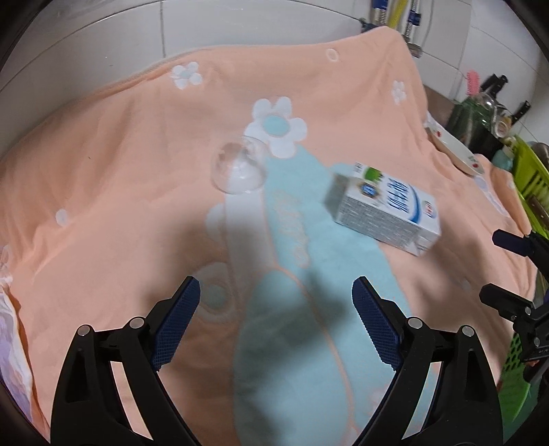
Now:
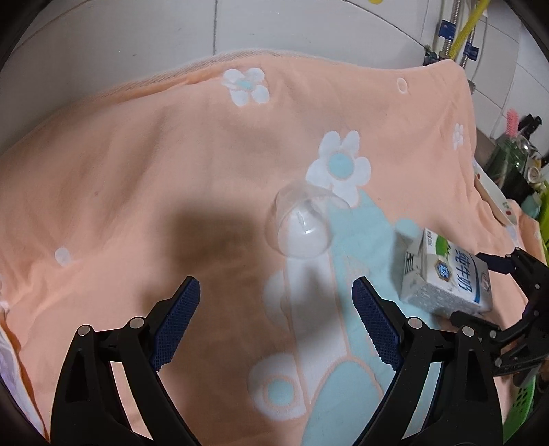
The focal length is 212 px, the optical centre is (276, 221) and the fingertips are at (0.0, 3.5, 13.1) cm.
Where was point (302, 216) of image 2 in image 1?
[238, 162]
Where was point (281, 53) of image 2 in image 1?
[213, 47]
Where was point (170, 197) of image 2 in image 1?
[139, 157]
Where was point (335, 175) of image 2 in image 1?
[270, 133]
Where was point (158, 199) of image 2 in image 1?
[131, 159]
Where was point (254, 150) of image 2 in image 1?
[196, 118]
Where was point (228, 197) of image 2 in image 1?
[179, 153]
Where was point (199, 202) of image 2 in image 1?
[159, 158]
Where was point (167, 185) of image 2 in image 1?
[136, 149]
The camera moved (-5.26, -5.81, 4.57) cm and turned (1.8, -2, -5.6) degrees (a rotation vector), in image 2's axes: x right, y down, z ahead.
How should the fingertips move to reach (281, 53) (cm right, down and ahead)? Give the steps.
Same point in image 1: (213, 47)
Lens distortion: too large to triangulate
Estimated depth ≈ 14.2 cm
Right of the camera ≈ 0.5 cm
Down from the camera ≈ -14.8 cm
Offset = (right, down, depth) - fingertips = (0.5, -14.8, 14.2) - (0.0, 3.5, 13.1) = (0.5, -18.3, 1.1) cm
If I closed now, would that point be between the fingertips? no
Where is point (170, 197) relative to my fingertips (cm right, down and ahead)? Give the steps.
Same point in image 1: (139, 157)
Lens distortion: too large to triangulate
Estimated depth ≈ 14.6 cm
Right of the camera ≈ -8.0 cm
Down from the camera ≈ -1.8 cm
Offset = (right, down, depth) - fingertips = (-8.0, -1.8, 14.6) - (0.0, 3.5, 13.1) = (-8.0, -5.3, 1.5) cm
If I closed now, would that point be between the fingertips? no
